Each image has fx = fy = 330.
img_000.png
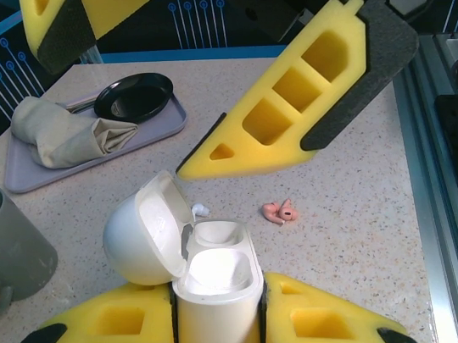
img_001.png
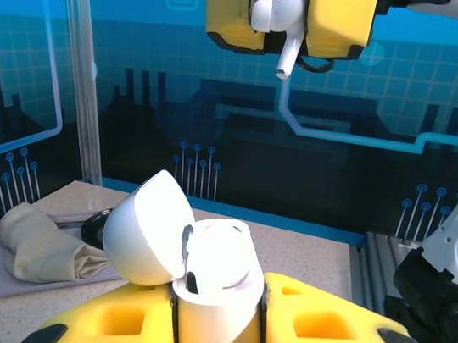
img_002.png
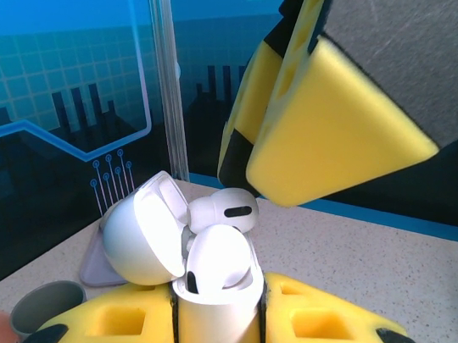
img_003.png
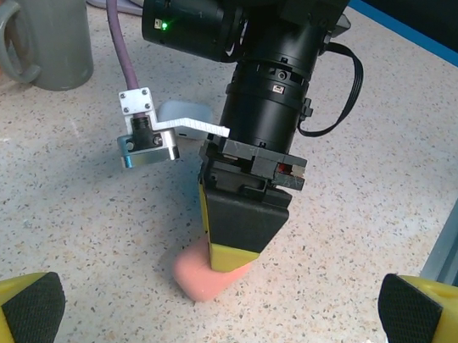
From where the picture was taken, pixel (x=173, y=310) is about 0.26 m away.
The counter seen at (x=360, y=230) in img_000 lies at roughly 0.37 m from the camera.
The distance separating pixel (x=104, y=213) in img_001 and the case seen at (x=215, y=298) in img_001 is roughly 0.67 m.
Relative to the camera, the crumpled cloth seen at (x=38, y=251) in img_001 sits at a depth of 0.55 m.
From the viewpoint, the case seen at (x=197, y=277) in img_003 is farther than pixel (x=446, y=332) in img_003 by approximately 0.18 m.
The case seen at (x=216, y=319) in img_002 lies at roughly 0.07 m from the camera.
